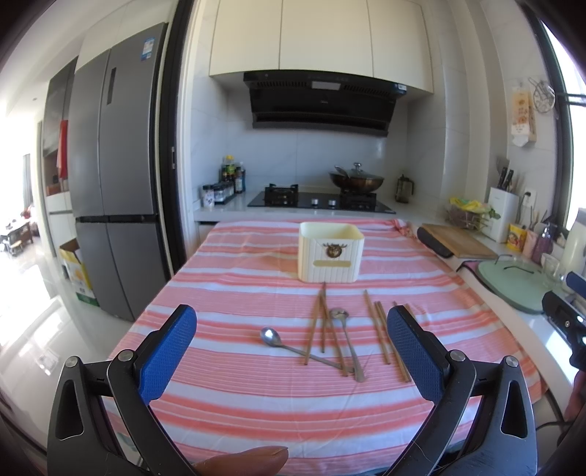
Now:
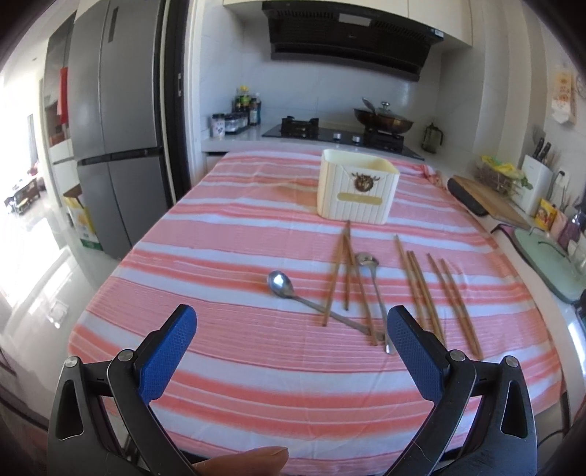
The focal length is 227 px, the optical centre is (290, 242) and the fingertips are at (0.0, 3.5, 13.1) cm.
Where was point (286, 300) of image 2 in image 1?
[276, 348]
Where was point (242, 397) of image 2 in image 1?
[246, 416]
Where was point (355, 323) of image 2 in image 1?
[330, 362]
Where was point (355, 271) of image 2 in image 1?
[329, 323]
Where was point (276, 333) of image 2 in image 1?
[270, 372]
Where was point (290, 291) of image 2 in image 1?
[278, 342]
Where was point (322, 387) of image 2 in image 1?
[307, 407]
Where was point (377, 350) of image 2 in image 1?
[348, 380]
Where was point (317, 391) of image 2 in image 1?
[304, 410]
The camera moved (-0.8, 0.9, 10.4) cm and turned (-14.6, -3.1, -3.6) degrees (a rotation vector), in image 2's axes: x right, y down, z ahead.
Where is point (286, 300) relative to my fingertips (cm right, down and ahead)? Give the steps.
Match in image 1: (276, 348)
Lens distortion: too large to triangulate
Depth by eye ≈ 30.0 cm
Right of the camera ≈ -0.5 cm
Down from the camera ≈ 7.9 cm
From the fingertips = (right, down, depth) - fingertips = (-0.5, 7.9, 30.0) - (0.0, 3.5, 13.1) = (-0.5, 4.4, 16.9) cm
Is that point where the fingertips would close? no
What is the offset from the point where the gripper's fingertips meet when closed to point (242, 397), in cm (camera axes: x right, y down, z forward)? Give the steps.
Match in image 1: (246, 416)
Lens distortion: too large to triangulate
Depth by eye ≈ 18.6 cm
Right of the camera ≈ -4.9 cm
Down from the camera ≈ 15.6 cm
From the fingertips = (right, down, depth) - fingertips = (-4.9, 15.6, 18.6) - (0.0, 3.5, 13.1) = (-4.9, 12.1, 5.5) cm
Is that point where the fingertips would close? no
